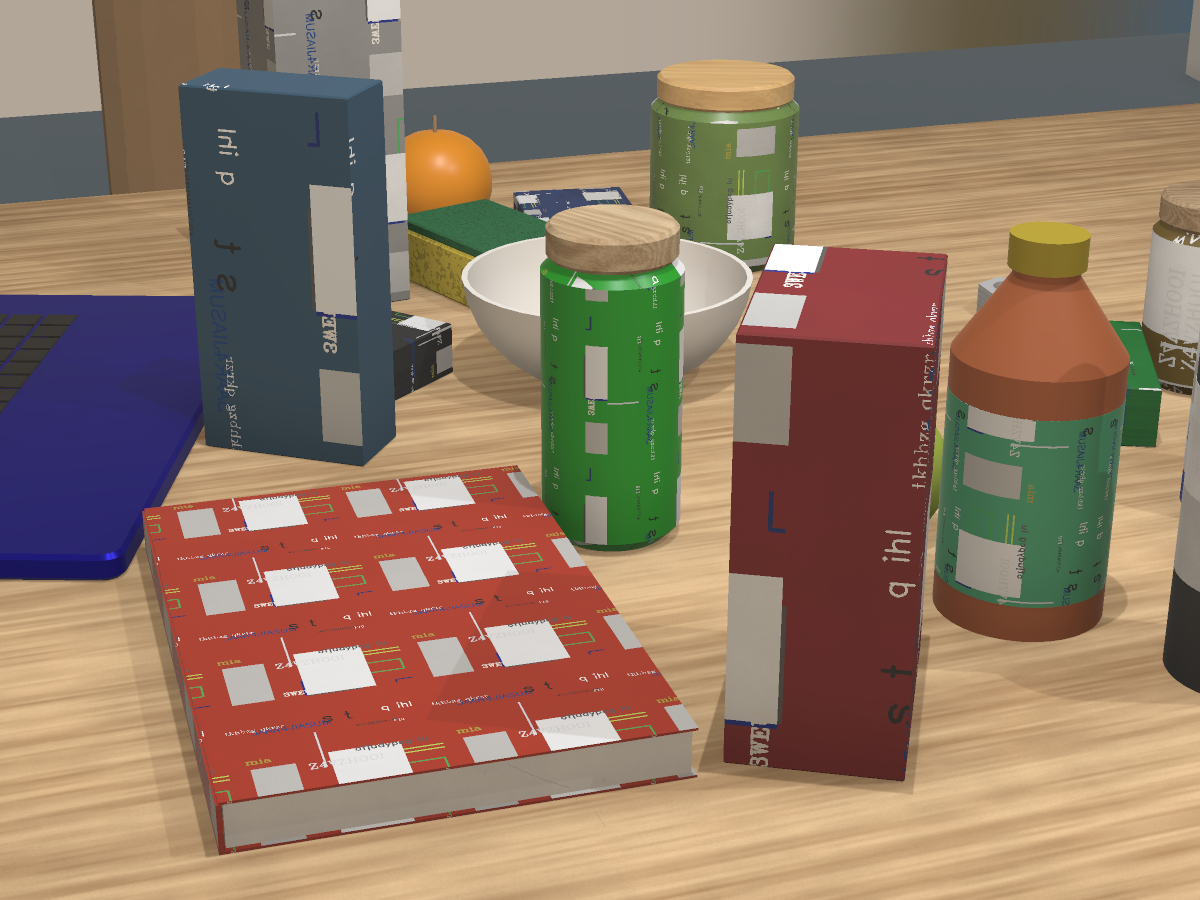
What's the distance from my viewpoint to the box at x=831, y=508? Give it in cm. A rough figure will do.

It's 67 cm away.

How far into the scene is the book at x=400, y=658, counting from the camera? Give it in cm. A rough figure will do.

Its depth is about 75 cm.

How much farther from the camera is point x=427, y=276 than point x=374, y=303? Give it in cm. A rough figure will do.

Something like 25 cm.

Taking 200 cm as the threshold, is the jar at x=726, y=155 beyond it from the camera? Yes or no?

no

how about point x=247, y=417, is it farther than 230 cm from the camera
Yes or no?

no

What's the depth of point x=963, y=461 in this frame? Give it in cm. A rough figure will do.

Estimated at 79 cm.

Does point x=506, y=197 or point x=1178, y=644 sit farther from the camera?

Point x=506, y=197 is the more distant one.

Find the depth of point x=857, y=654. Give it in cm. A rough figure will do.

I'd estimate 69 cm.

